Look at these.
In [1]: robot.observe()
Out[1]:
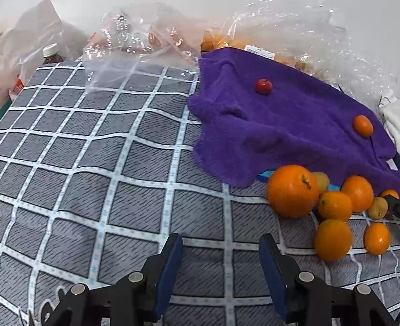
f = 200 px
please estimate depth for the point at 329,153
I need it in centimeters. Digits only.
15.7

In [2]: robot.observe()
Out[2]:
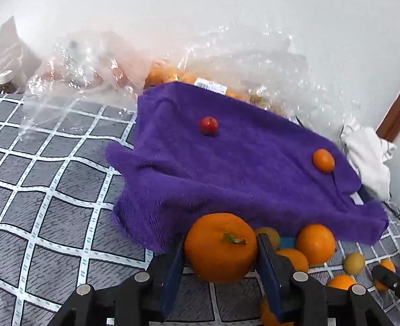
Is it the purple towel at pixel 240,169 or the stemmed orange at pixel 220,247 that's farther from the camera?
purple towel

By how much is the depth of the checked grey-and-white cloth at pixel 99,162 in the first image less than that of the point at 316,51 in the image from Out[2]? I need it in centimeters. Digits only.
23.6

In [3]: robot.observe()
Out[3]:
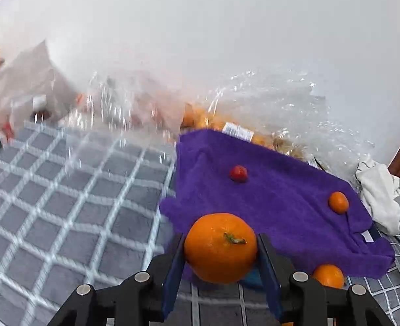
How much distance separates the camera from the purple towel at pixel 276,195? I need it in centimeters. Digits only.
28.1

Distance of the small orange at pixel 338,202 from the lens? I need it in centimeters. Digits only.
28.6

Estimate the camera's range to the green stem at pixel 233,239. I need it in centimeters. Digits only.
9.5

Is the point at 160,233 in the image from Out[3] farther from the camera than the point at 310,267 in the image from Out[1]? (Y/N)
Y

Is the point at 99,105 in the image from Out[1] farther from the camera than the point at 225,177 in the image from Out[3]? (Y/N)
N

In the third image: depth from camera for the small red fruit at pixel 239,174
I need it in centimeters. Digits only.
27.3

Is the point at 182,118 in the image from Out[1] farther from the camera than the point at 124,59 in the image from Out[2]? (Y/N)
N

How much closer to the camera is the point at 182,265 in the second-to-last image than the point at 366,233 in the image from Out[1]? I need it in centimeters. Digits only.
4.7

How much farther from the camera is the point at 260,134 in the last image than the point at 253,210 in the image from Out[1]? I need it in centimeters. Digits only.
25.8

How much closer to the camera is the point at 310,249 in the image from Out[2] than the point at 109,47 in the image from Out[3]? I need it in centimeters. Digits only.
24.5

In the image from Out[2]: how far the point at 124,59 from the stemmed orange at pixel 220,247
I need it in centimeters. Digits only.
30.4

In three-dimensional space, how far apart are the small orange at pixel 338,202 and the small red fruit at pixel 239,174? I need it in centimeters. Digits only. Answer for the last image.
19.5

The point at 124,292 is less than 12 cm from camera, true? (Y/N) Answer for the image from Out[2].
Y

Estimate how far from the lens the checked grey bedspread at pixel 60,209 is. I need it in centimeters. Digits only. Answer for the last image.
16.1

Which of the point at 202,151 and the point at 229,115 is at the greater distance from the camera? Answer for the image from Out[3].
point at 229,115

